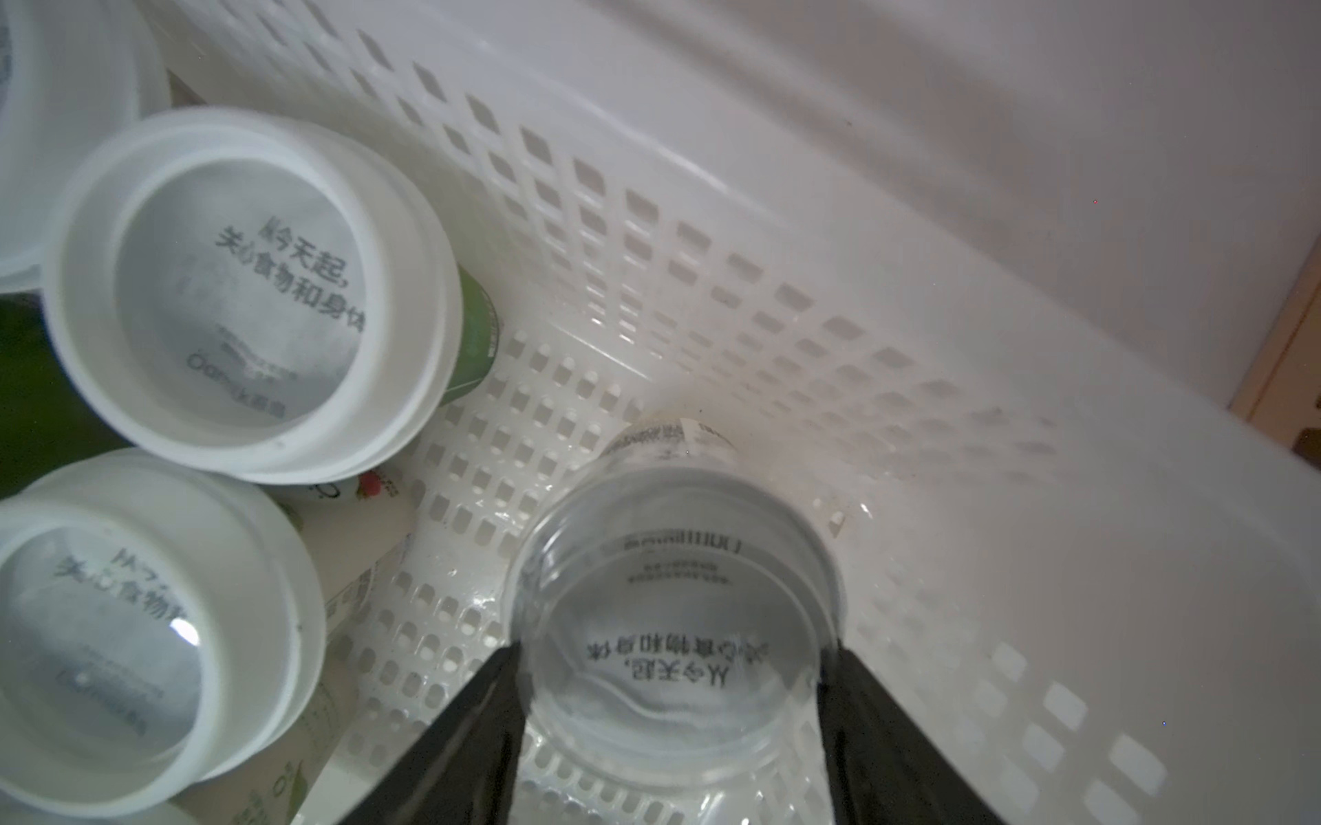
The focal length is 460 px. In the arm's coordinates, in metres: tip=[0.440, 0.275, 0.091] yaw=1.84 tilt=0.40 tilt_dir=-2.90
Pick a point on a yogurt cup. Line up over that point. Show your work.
Yogurt cup: at (671, 573)
Spot straight below the gripper: (666, 673)
Gap right in the picture ≈ 0.001 m
Gap up in the picture ≈ 0.025 m
Picture right, in the arm's axes = (cos(yaw), sin(yaw)) = (cos(1.84), sin(1.84)) = (-0.266, 0.964)
Picture up, in the arm's axes = (-sin(yaw), cos(yaw)) = (-0.964, -0.266)
Move = gap right × picture right + gap up × picture up = 0.001 × (-0.266, 0.964) + 0.025 × (-0.964, -0.266) = (-0.024, -0.006) m
Goal = tip + move = (0.440, 0.275) + (-0.024, -0.006) = (0.416, 0.269) m
Distance to move = √((-0.024)² + (-0.006)²) = 0.025 m
Lined up already (within 0.02 m)? 0.025 ≥ 0.02, so no
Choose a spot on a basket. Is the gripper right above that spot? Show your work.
Basket: at (752, 287)
Spot straight below the gripper: (666, 673)
Gap right in the picture ≈ 0.017 m
Gap up in the picture ≈ 0.074 m
Picture right, in the arm's axes = (cos(yaw), sin(yaw)) = (cos(1.84), sin(1.84)) = (-0.266, 0.964)
Picture up, in the arm's axes = (-sin(yaw), cos(yaw)) = (-0.964, -0.266)
Move = gap right × picture right + gap up × picture up = 0.017 × (-0.266, 0.964) + 0.074 × (-0.964, -0.266) = (-0.076, -0.003) m
Goal = tip + move = (0.440, 0.275) + (-0.076, -0.003) = (0.364, 0.272) m
Distance to move = √((-0.076)² + (-0.003)²) = 0.076 m
Lined up (within 0.02 m)? 0.076 ≥ 0.02, so no
